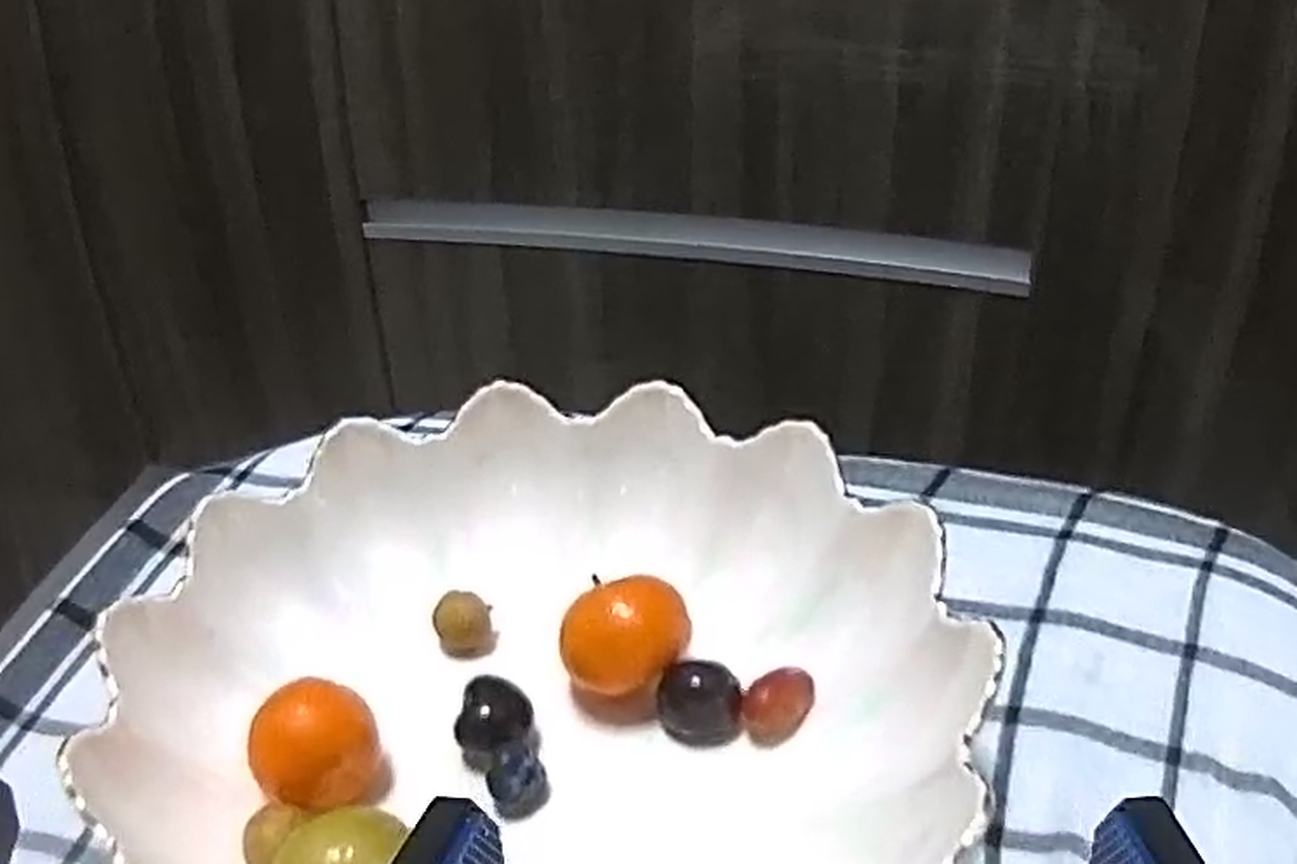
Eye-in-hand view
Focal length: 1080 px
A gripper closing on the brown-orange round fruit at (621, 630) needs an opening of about 4.5 centimeters.
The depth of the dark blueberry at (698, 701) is 34.7 centimeters.
